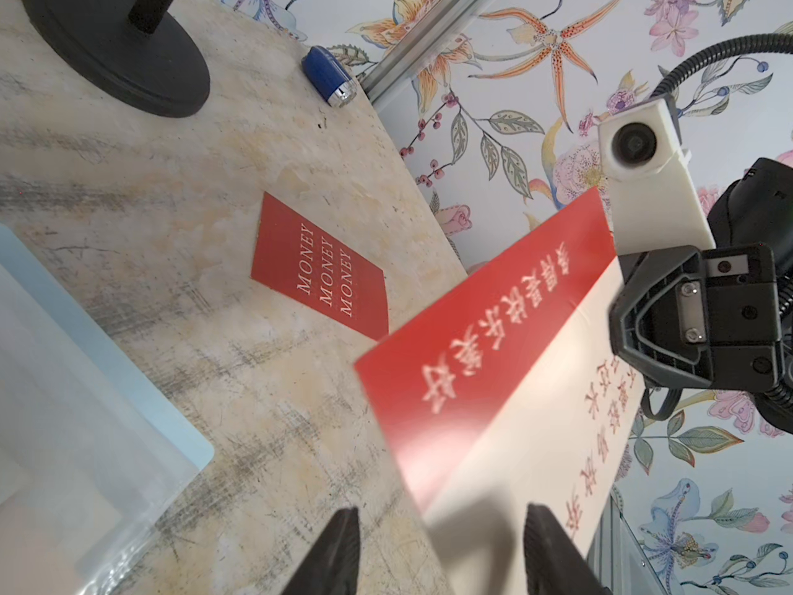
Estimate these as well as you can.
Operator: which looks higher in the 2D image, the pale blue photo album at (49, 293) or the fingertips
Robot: In the 2D image, the pale blue photo album at (49, 293) appears higher than the fingertips.
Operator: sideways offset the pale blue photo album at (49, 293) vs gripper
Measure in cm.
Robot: 19 centimetres to the left, approximately.
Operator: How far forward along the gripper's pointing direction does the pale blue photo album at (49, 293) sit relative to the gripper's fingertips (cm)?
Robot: 11 centimetres.
